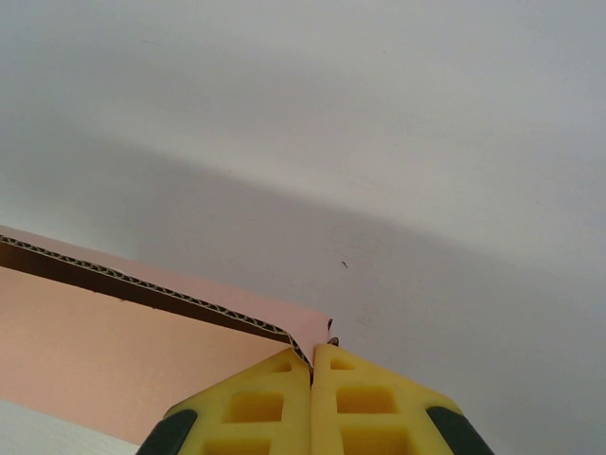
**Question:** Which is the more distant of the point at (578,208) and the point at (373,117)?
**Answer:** the point at (373,117)

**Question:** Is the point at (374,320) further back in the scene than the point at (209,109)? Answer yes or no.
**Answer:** no

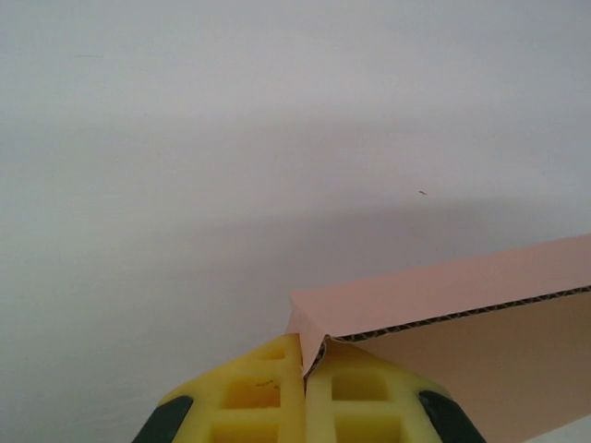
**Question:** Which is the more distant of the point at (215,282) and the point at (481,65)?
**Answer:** the point at (481,65)

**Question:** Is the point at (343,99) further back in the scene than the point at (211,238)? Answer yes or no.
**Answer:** yes

